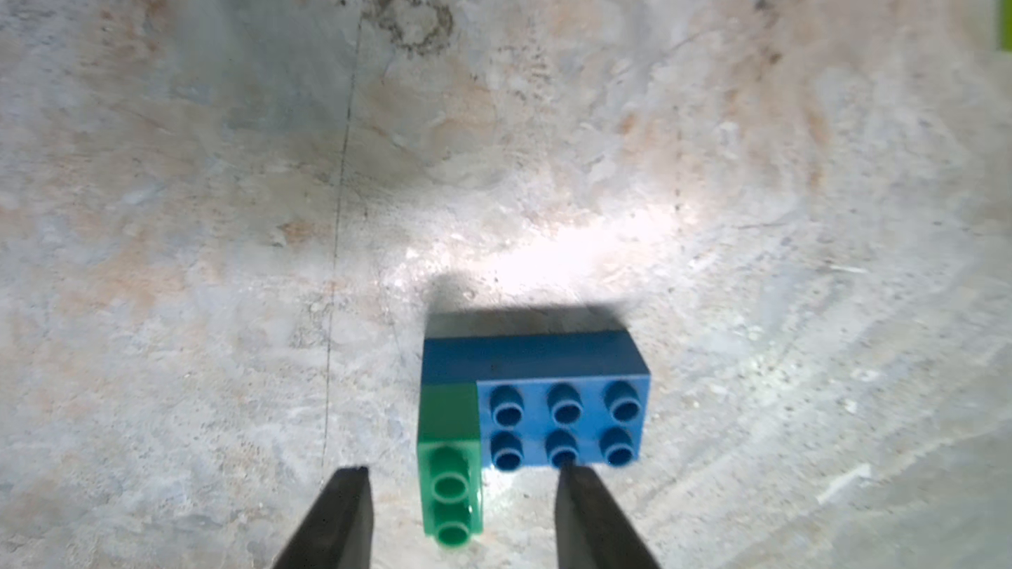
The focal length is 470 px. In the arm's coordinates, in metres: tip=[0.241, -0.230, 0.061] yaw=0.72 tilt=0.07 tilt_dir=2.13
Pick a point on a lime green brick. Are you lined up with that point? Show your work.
Lime green brick: at (447, 416)
Going straight down, the gripper lands at: (458, 322)
Offset right in the image ≈ -0.003 m
Offset up in the image ≈ -0.008 m
Image right, in the arm's axes = (cos(yaw), sin(yaw)) = (cos(0.72), sin(0.72)) = (0.752, 0.659)
Image up, in the arm's axes = (-sin(yaw), cos(yaw)) = (-0.659, 0.752)
Move = offset right * image right + offset up * image up = -0.003 * (0.752, 0.659) + (-0.008) * (-0.659, 0.752) = (0.003, -0.008) m
Target = tip + move = (0.241, -0.230) + (0.003, -0.008) = (0.244, -0.238) m
Distance to move = sqrt(0.003^2 + (-0.008)^2) = 0.009 m
Lined up (within 0.02 m)? 0.009 < 0.02, so yes
